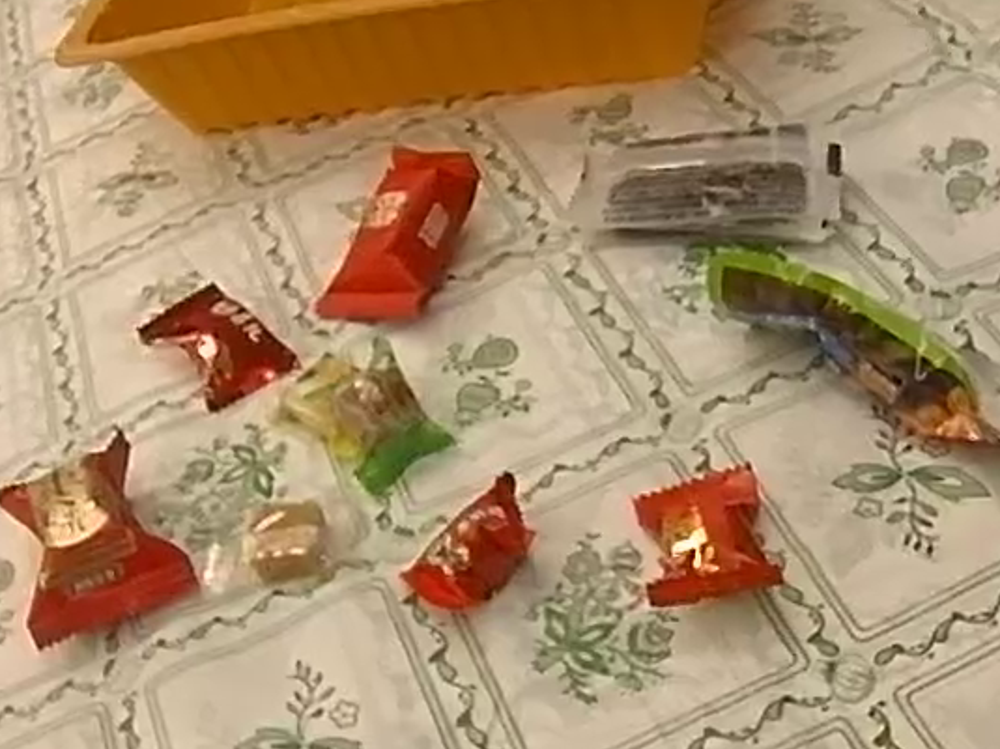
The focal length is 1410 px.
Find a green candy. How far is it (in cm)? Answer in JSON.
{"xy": [372, 415], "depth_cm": 40.6}
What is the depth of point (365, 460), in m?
0.410
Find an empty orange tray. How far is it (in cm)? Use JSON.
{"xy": [163, 42], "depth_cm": 49.4}
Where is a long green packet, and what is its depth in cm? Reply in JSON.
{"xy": [886, 344], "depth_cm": 36.9}
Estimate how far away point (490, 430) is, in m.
0.417
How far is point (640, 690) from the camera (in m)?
0.348
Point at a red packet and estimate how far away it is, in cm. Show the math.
Position in the image: (404, 228)
Opposite edges: (364, 321), (452, 150)
Size in pixels = sqrt((452 - 364)^2 + (321 - 150)^2) = 192 px
True size: about 6.5 cm
Depth = focal length * true size / size in pixels = 1410 * 6.5 / 192 = 47.7 cm
